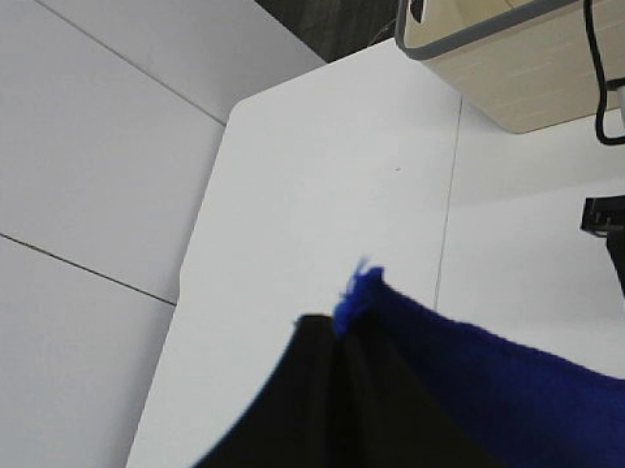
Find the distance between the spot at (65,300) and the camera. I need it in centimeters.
107.0 centimeters
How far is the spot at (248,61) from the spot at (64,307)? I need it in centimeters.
70.2 centimeters
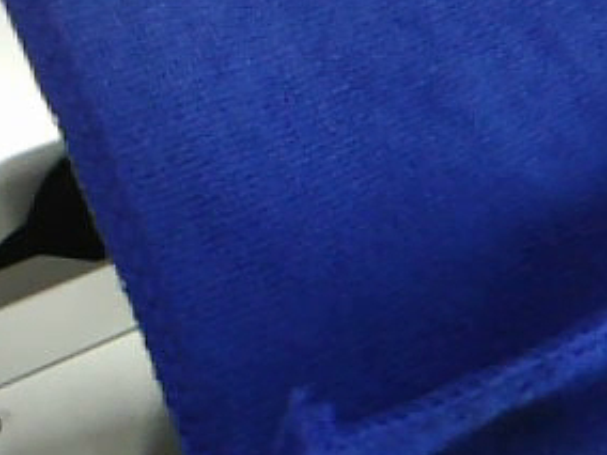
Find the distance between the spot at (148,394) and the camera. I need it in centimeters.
51.5 centimeters
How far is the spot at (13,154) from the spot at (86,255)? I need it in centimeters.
35.3 centimeters
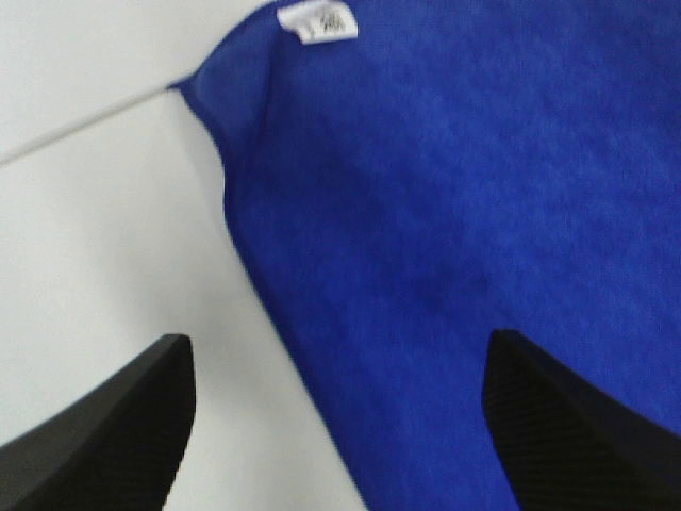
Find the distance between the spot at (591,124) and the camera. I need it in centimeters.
24.3 centimeters
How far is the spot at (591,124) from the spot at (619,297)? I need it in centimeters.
7.9 centimeters
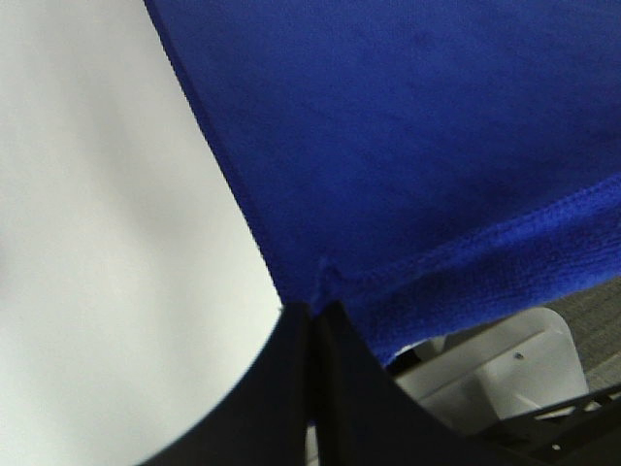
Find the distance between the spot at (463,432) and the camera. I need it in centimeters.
63.1 centimeters
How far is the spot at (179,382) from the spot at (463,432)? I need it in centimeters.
43.6 centimeters
